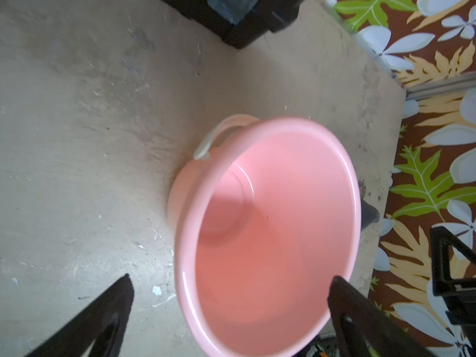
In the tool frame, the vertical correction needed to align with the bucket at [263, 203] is 10 cm down.
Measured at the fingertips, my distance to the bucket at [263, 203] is 24 cm.
